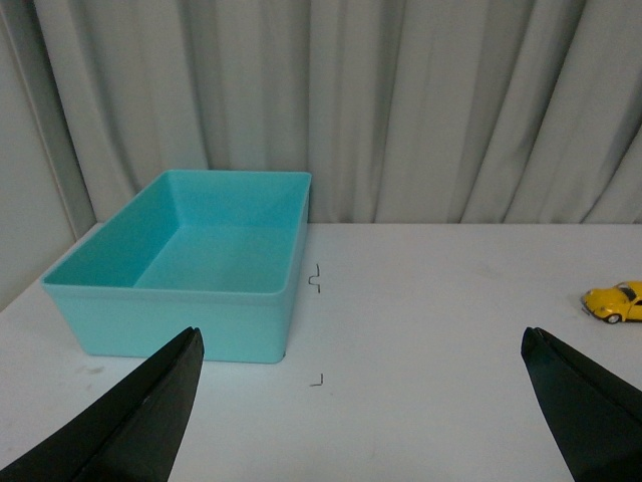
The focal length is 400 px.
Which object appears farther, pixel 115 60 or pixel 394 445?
pixel 115 60

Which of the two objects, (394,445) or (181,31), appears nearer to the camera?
(394,445)

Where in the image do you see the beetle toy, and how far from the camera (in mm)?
(616, 301), 472 mm

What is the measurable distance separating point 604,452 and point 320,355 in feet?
1.237

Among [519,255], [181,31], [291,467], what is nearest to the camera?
[291,467]

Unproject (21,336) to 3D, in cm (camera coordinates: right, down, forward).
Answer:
(-34.7, 10.5, 46.0)

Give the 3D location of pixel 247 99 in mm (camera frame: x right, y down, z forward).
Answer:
(-103, -206, 561)

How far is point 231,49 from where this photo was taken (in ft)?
1.721

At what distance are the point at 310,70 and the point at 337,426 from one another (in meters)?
0.429

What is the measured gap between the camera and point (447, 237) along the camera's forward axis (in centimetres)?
67.5

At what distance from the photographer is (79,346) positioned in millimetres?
445

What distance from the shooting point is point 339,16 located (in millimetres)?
493

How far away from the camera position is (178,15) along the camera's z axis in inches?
19.29

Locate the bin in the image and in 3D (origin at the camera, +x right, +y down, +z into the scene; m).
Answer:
[190, 263], at (-0.188, 0.024, 0.576)

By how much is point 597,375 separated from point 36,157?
2.220 feet

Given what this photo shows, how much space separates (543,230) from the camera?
2.288ft

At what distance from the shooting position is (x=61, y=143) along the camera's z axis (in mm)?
593

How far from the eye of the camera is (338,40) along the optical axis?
0.510 meters

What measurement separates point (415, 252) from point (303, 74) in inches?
12.34
